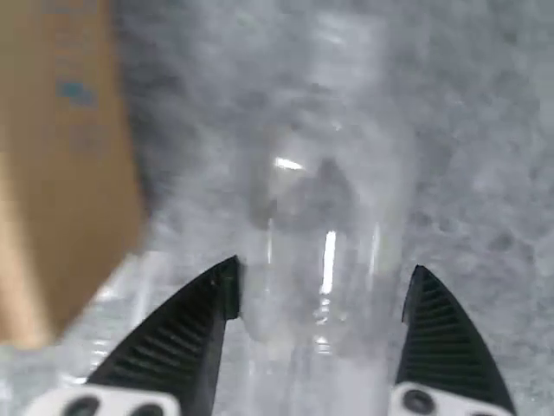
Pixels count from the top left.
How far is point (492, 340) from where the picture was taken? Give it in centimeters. 14.3 cm
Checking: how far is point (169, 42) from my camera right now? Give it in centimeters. 11.1 cm
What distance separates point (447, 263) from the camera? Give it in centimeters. 13.2 cm
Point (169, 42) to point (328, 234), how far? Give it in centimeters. 7.5 cm
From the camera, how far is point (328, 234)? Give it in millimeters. 130 mm
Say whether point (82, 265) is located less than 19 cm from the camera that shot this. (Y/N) Y
